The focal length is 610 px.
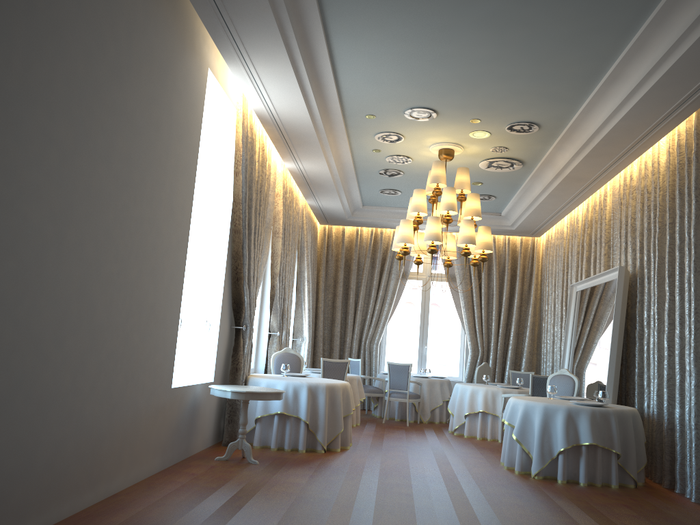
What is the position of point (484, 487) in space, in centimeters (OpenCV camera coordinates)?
(134, 225, 606)

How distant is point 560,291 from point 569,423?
18.4 feet

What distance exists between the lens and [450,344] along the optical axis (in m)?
20.1

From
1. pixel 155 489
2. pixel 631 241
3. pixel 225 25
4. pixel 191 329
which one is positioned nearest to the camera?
pixel 155 489

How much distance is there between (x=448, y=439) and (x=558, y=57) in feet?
19.5

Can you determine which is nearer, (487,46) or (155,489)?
(155,489)

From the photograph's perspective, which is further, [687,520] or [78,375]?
[687,520]

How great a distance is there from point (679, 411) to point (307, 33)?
18.5ft

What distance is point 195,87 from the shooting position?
5.97 meters

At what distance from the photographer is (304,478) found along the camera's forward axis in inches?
230

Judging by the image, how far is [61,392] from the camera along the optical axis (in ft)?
12.8

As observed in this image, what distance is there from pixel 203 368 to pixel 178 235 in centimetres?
212

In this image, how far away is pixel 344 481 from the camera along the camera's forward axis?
5.85 metres

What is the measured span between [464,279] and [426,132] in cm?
568

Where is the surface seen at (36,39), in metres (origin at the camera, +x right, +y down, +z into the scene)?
(-1.77, -1.26, 3.42)

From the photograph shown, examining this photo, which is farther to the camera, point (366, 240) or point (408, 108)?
point (366, 240)

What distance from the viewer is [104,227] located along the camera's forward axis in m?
4.34

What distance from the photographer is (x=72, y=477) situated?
411cm

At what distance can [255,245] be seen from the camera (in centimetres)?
803

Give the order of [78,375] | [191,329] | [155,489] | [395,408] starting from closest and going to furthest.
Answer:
1. [78,375]
2. [155,489]
3. [191,329]
4. [395,408]

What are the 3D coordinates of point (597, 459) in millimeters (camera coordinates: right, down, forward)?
(2702, 2157, 6630)

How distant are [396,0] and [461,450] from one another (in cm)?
590

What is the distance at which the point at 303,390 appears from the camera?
292 inches
